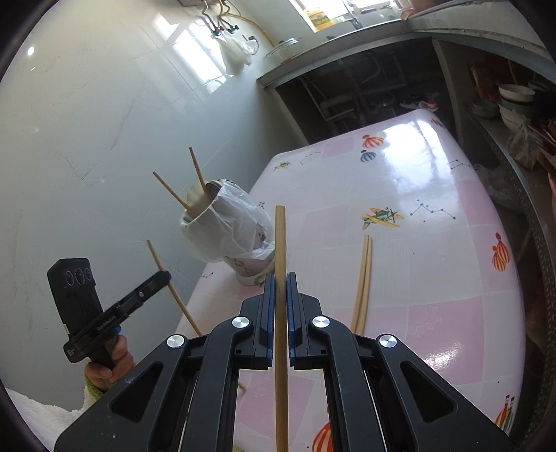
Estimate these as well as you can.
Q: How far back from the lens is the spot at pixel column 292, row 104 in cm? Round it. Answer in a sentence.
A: The distance from the camera to the spot at pixel column 292, row 104 is 126 centimeters.
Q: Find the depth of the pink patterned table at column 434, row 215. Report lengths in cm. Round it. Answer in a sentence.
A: Seen from the camera, the pink patterned table at column 434, row 215 lies at a depth of 26 centimeters.
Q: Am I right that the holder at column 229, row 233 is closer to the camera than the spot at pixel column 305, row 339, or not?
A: No
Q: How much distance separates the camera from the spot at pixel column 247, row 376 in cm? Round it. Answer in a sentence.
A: The scene depth at the spot at pixel column 247, row 376 is 25 centimeters.
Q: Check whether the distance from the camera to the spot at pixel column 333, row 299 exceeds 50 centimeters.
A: No
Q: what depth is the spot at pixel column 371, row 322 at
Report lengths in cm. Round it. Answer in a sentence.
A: The spot at pixel column 371, row 322 has a depth from the camera of 22 centimeters.
